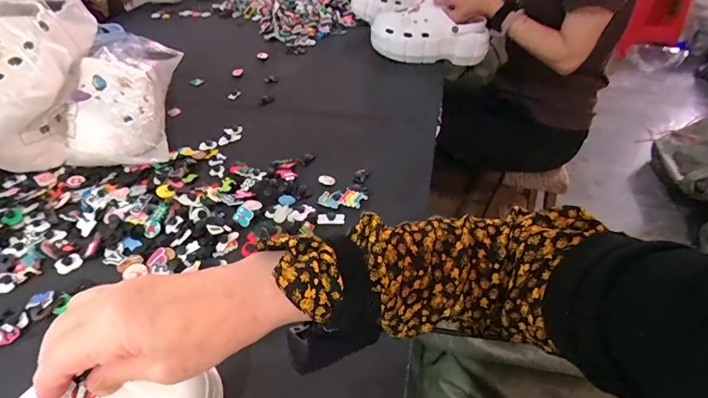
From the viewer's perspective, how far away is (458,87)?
114.3cm

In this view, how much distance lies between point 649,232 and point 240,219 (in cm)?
187.8

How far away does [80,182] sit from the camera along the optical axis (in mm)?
588

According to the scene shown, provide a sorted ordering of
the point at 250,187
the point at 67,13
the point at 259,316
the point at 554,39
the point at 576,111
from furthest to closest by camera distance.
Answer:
1. the point at 576,111
2. the point at 554,39
3. the point at 67,13
4. the point at 250,187
5. the point at 259,316

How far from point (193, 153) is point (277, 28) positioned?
2.029ft

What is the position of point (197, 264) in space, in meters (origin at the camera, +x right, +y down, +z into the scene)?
(-0.174, 0.073, 0.452)

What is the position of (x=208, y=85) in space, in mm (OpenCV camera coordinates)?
(-319, -247, 887)

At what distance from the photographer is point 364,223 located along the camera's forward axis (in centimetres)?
29.4

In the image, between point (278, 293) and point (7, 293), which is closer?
point (278, 293)

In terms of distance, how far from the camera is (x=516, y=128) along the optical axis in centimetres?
122.4

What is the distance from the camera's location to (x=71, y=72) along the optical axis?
64.8 cm

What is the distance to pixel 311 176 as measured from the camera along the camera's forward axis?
1.985ft

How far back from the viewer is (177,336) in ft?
0.728

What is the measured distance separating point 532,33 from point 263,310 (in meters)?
0.889

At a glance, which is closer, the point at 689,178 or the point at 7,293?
the point at 7,293

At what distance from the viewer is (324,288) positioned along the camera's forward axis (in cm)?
25.4

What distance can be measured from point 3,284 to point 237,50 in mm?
730

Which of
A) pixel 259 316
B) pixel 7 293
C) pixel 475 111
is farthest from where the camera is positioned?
pixel 475 111

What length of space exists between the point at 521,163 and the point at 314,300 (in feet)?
4.331

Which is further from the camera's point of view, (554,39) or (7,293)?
(554,39)

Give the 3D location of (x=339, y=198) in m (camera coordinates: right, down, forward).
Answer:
(-0.020, 0.000, 0.555)

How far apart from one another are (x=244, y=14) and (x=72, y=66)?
2.544ft

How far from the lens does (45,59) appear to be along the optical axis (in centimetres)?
58.3
